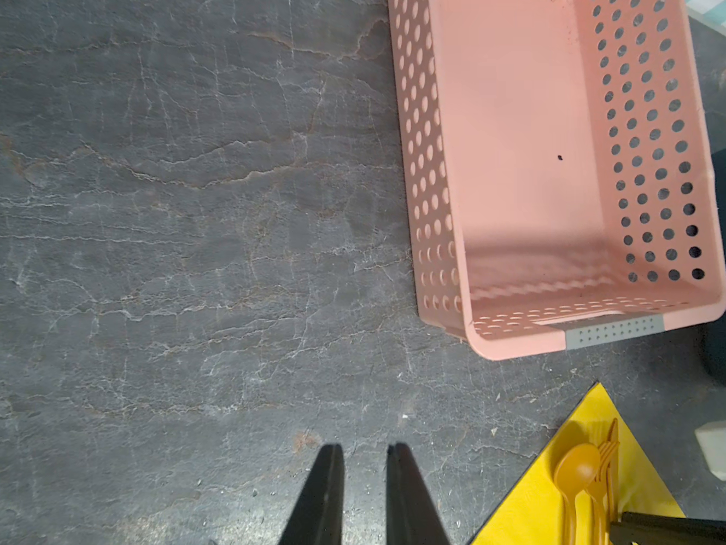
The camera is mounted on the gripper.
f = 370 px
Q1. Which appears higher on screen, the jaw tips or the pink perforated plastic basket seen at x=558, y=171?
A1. the pink perforated plastic basket seen at x=558, y=171

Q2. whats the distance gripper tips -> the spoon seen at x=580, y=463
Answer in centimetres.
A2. 28.0

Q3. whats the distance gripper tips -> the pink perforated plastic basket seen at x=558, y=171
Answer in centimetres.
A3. 31.5

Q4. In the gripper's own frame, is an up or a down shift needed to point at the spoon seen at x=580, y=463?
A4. down

